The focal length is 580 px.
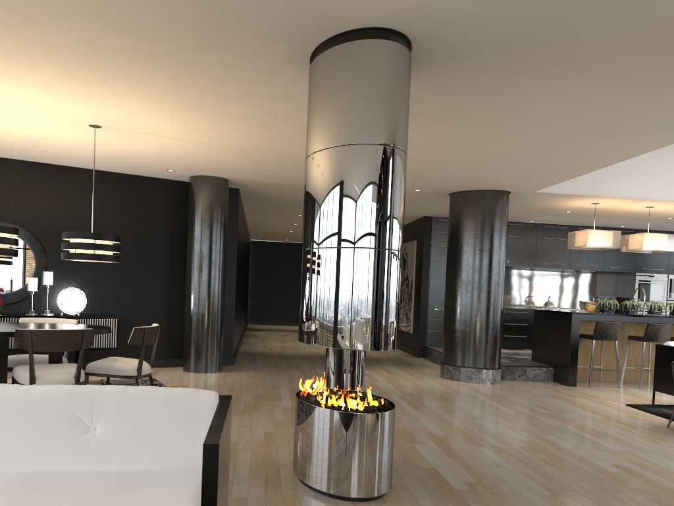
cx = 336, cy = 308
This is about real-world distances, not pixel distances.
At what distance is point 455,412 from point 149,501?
182 inches

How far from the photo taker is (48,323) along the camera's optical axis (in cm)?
599

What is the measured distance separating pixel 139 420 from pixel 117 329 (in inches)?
223

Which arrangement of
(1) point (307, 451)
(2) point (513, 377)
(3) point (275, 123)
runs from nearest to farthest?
(1) point (307, 451), (3) point (275, 123), (2) point (513, 377)

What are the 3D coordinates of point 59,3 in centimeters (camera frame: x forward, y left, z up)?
(318, 152, 167)

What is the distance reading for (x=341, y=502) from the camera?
134 inches

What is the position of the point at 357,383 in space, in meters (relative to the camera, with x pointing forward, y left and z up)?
(3.68, -0.13, -0.47)

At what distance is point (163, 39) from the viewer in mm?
3589

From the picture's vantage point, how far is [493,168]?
6826 millimetres

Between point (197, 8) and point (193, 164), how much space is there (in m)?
4.26

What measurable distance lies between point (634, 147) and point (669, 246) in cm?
387

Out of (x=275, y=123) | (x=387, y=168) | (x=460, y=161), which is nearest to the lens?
(x=387, y=168)

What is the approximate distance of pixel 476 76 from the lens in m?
3.98

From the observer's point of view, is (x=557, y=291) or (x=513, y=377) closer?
(x=513, y=377)

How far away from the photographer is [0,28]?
3.53 m

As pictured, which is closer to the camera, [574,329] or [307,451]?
[307,451]

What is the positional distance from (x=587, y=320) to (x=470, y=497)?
5.60 m

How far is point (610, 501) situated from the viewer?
362 cm

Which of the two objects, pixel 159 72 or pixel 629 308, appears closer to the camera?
pixel 159 72

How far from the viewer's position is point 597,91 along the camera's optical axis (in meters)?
4.17

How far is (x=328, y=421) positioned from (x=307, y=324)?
613mm

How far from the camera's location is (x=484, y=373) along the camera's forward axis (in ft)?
27.0

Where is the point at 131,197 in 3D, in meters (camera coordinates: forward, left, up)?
(8.16, 2.89, 1.56)
